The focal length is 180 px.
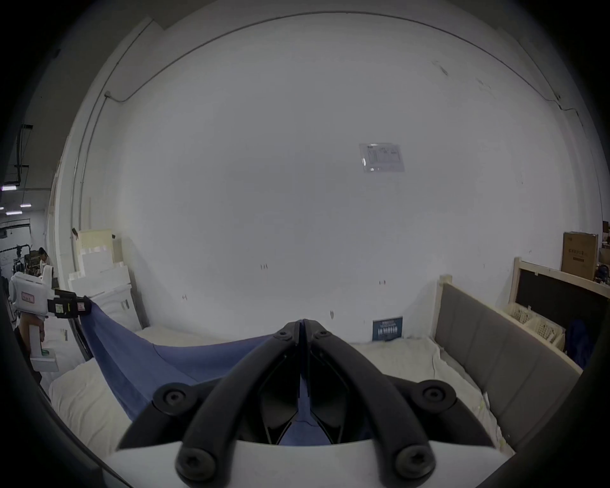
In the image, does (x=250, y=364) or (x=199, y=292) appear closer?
(x=250, y=364)

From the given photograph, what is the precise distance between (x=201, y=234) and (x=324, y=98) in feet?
3.50

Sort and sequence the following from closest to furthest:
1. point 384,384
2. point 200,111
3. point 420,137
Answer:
1. point 384,384
2. point 420,137
3. point 200,111

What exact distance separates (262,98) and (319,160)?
22.35 inches

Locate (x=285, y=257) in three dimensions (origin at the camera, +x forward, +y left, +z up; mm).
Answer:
(912, 99, -65)

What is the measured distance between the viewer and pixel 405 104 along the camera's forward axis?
2.423ft

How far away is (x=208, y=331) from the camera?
1.03 meters

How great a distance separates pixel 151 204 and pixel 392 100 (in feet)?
5.83

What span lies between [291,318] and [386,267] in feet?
1.87

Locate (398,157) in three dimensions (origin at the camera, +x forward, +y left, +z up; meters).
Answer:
(0.788, -0.484, 0.451)

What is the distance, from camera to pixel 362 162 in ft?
2.69

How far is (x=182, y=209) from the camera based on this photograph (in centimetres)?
97.9

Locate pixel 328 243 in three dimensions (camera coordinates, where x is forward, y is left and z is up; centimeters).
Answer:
(87.8, -11.1, 0.5)

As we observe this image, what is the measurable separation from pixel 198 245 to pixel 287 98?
103.2 cm

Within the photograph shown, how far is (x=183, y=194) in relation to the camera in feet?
3.18

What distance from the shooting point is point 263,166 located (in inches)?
34.81

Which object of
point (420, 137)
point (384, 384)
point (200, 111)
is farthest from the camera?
point (200, 111)

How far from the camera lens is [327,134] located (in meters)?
0.82

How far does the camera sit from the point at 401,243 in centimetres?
82.8

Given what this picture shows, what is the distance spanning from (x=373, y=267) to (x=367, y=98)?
947 mm

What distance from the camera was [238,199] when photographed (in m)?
0.92

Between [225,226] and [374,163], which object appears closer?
[374,163]

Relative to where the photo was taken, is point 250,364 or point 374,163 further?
point 374,163
